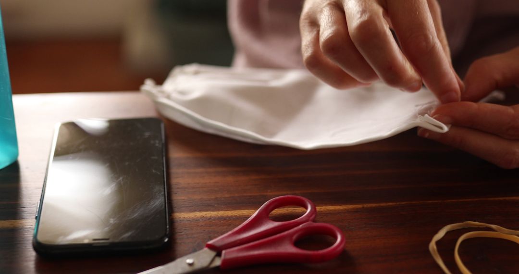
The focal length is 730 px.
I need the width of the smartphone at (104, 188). 9 cm.
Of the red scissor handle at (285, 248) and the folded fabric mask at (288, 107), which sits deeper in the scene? The folded fabric mask.
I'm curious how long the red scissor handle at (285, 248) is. 7 cm.
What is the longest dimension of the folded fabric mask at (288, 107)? 23 cm.
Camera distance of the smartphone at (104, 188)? 45 cm.
